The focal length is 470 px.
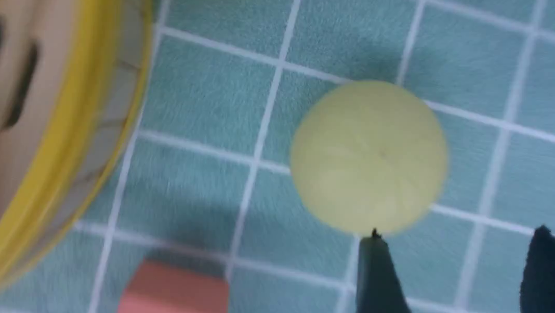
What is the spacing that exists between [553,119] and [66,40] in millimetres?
215

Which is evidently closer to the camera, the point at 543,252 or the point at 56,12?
the point at 543,252

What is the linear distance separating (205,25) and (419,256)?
5.63 inches

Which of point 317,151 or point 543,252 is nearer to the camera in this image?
point 543,252

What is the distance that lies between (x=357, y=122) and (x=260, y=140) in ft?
0.17

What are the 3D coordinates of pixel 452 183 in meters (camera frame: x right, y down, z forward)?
(0.078, 0.012, 0.212)

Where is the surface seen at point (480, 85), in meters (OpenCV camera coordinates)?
(0.091, -0.032, 0.214)

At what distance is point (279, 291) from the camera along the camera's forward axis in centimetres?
21.7

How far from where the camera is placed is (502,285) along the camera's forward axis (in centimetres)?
21.0

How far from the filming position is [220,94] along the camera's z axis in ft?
0.71

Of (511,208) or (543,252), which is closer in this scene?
(543,252)

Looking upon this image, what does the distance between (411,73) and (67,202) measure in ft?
0.51

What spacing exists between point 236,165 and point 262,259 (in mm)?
45

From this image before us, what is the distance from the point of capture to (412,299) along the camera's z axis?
0.21 meters

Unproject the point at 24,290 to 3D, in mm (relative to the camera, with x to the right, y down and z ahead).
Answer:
(-120, 64, 222)

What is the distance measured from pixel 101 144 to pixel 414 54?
0.460 feet

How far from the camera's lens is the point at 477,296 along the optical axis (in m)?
0.21

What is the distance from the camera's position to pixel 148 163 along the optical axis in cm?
22.1

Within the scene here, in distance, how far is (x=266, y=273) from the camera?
217mm

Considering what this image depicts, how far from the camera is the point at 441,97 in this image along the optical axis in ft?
0.70

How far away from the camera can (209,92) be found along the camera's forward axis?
0.22 m
